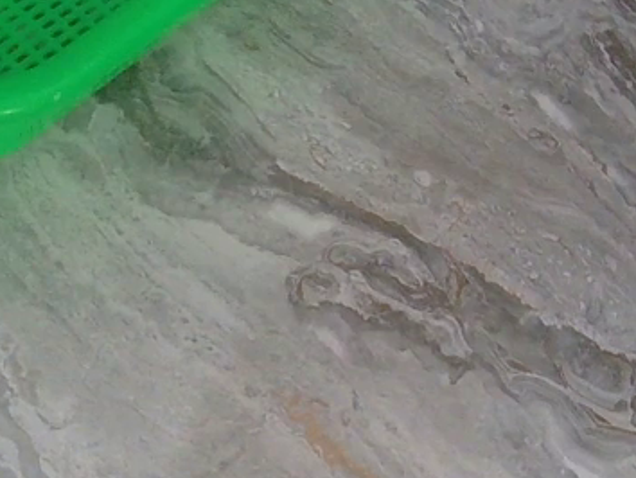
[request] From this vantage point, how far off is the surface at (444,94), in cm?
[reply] 43.6 cm
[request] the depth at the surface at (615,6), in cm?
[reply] 52.5 cm
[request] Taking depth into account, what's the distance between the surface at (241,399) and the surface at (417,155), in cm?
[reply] 17.7 cm
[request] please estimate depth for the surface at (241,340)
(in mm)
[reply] 329 mm
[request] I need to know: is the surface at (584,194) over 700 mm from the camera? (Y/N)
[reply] N
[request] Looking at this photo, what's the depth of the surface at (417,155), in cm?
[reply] 41.1 cm
